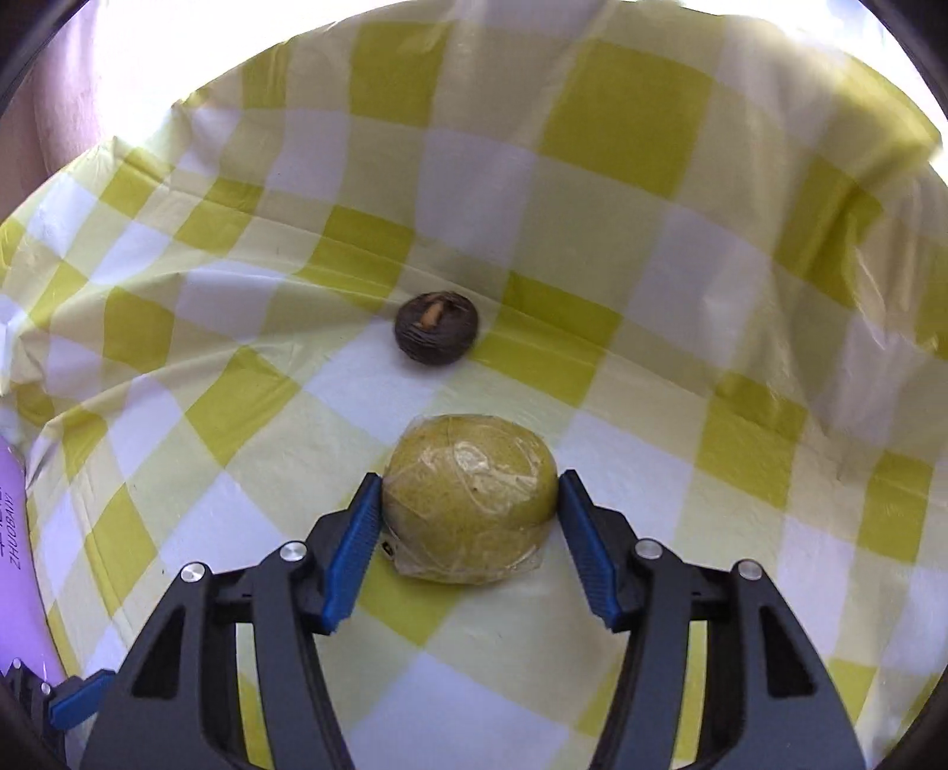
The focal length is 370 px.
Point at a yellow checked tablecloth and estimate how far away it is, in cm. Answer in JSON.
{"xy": [592, 236], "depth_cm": 13.5}
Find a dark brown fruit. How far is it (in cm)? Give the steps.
Position in the image: (436, 331)
Edge pixels: (393, 334), (479, 324)
Apparent size = √((479 − 393)² + (334 − 324)²) = 87 px
Physical size ≈ 3.9 cm
Depth = focal length × physical size ÷ apparent size = 370 × 3.9 ÷ 87 = 16.6 cm
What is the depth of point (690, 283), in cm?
12.7
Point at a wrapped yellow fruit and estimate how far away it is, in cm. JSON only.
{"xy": [470, 497], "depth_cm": 10.0}
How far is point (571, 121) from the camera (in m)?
0.108
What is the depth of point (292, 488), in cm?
13.3
